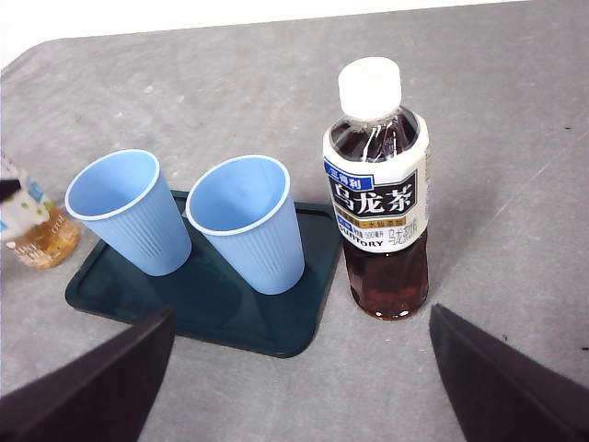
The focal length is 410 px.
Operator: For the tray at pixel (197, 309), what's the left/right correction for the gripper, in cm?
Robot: left by 9.7 centimetres
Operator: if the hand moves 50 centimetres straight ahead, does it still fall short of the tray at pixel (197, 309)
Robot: no
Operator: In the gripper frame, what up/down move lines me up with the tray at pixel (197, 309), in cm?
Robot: down by 14.5 centimetres
